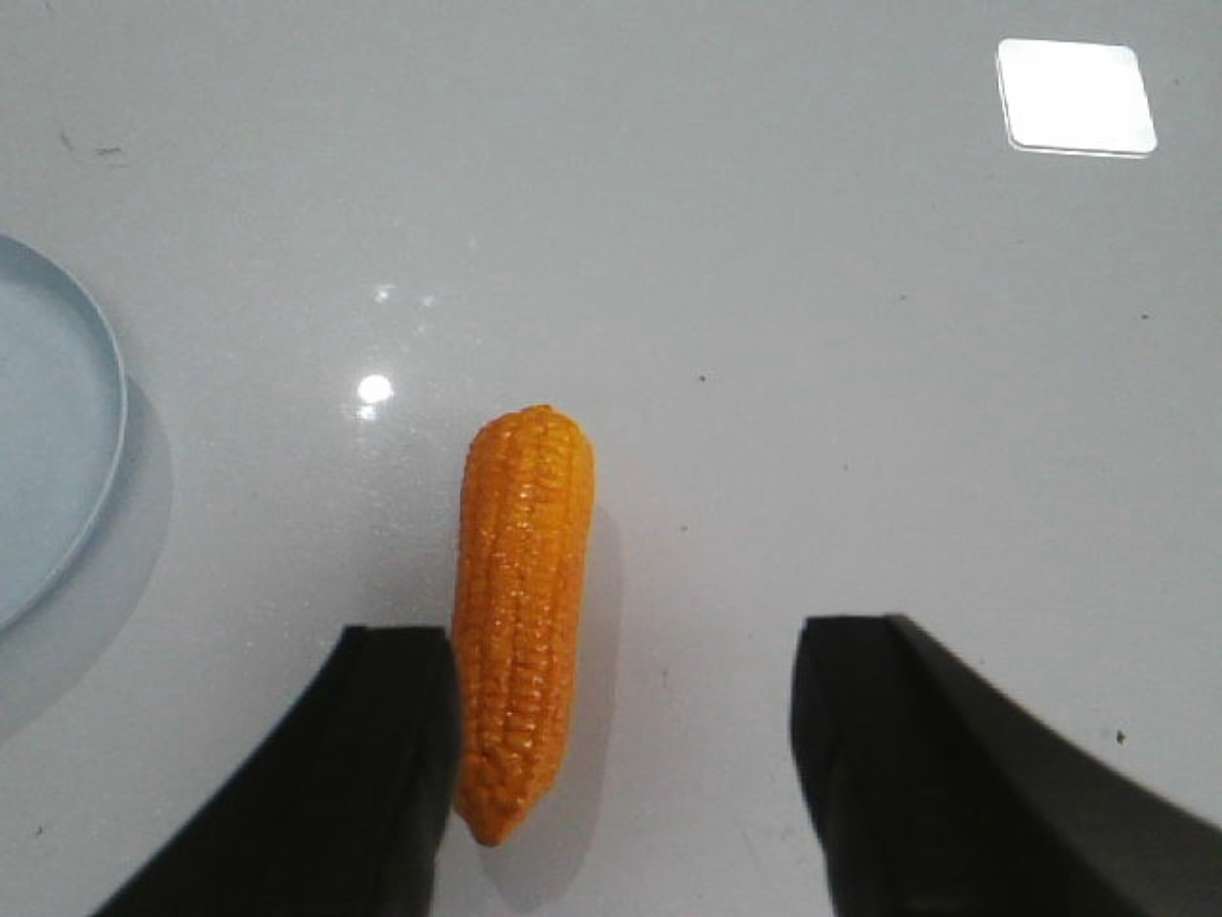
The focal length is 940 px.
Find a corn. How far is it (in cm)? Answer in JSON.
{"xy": [527, 482], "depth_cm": 30.1}
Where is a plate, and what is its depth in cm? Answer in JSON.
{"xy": [62, 363], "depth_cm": 36.8}
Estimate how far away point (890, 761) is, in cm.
9.0
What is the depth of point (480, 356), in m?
0.375
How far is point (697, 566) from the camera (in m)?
0.336
